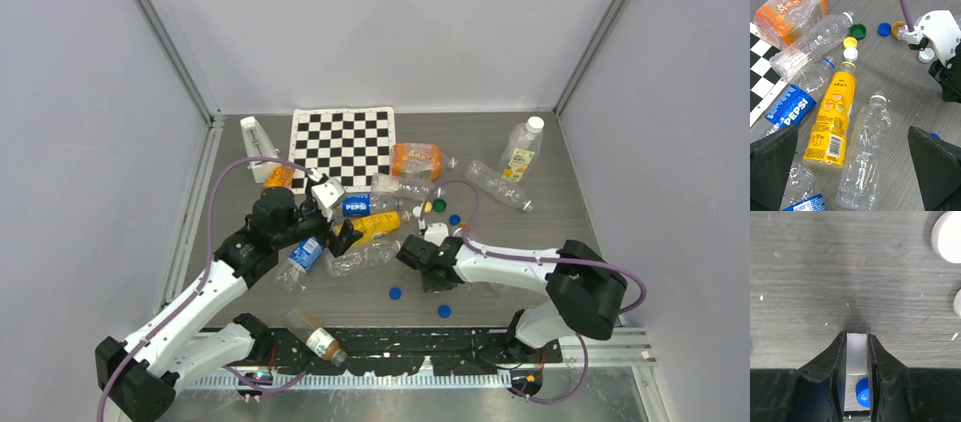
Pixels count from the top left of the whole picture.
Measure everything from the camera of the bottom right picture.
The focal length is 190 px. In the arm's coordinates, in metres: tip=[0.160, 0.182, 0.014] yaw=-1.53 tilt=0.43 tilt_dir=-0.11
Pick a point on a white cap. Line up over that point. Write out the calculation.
White cap: pixel (856, 354)
Spot straight below the gripper: (857, 338)
Gap right in the picture ~ -0.001 m
Gap up in the picture ~ -0.014 m
Picture right, in the arm's axes = (cos(yaw), sin(yaw)) = (cos(-1.53), sin(-1.53)) = (0.041, -0.999)
Picture up, in the arm's axes = (-sin(yaw), cos(yaw)) = (0.999, 0.041)
Move = gap right * picture right + gap up * picture up = -0.001 * (0.041, -0.999) + (-0.014) * (0.999, 0.041) = (-0.014, 0.000) m
Goal = tip + move = (0.160, 0.182) + (-0.014, 0.000) = (0.146, 0.182) m
Distance to move = sqrt((-0.014)**2 + 0.000**2) = 0.014 m
Lined up to begin with (within 0.02 m)? 0.014 < 0.02, so yes
